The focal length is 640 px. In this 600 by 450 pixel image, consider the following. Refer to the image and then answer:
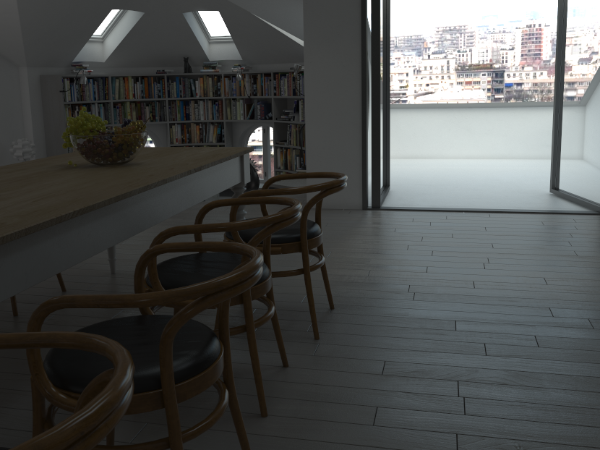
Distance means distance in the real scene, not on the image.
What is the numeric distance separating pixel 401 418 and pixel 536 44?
20261 mm

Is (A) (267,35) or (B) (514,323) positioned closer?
(B) (514,323)

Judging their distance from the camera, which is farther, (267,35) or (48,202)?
(267,35)

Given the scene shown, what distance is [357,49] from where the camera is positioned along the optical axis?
561cm

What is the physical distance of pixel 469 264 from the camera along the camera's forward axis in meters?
4.12

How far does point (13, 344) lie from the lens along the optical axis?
1233 millimetres

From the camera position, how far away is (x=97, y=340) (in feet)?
3.84

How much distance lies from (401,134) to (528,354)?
278 inches

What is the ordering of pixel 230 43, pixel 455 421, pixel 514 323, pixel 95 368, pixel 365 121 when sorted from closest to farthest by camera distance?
pixel 95 368, pixel 455 421, pixel 514 323, pixel 365 121, pixel 230 43

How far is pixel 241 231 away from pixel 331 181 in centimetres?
49

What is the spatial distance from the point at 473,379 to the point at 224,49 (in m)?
8.82

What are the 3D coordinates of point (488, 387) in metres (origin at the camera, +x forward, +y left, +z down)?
(2.50, -0.72, 0.62)

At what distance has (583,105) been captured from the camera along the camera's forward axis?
2123 centimetres

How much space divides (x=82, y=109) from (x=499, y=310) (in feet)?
7.47

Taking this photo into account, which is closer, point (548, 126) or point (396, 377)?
point (396, 377)

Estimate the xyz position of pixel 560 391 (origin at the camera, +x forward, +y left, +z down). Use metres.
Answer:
(2.46, -0.98, 0.62)

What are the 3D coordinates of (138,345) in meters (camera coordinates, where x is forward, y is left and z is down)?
(1.71, 0.43, 0.32)

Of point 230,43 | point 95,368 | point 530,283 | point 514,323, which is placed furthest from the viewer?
point 230,43

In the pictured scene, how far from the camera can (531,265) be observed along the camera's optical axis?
4071 mm

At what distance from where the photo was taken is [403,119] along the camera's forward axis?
9.51m

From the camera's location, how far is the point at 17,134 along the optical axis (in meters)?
8.91

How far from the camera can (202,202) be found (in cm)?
643

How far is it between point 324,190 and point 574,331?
1336 millimetres
